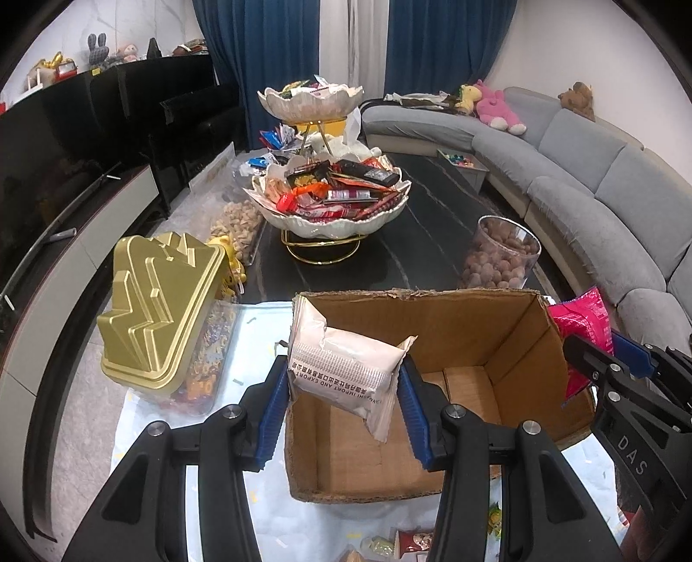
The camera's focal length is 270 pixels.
Operator: Is the point at (x=246, y=252) farther from the camera than the point at (x=264, y=406)? True or false?
Robot: true
Operator: The point at (x=189, y=177) or the point at (x=129, y=352), which one's closer?
Robot: the point at (x=129, y=352)
Operator: Which one is deeper in the image, the point at (x=340, y=387) or the point at (x=209, y=260)?
Robot: the point at (x=209, y=260)
Operator: From this vantage point, how far off is the point at (x=285, y=270)? Give it in centimeters.
Robot: 44.9 centimeters
